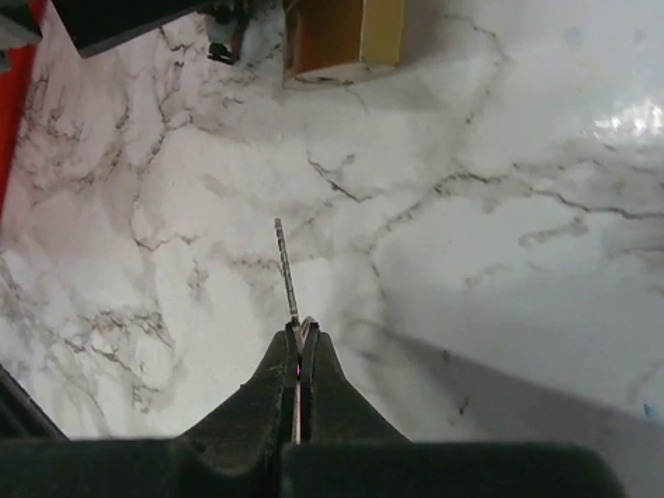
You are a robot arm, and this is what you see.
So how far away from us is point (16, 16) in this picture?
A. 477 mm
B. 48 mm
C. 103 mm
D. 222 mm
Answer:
C.
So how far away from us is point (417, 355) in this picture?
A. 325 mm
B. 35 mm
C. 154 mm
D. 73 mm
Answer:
C.
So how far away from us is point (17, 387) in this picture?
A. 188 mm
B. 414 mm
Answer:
B.
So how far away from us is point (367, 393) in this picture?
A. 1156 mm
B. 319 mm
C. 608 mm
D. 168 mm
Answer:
D.
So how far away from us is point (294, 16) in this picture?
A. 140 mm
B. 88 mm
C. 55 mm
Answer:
A.
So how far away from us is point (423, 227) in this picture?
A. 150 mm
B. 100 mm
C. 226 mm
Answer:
A.
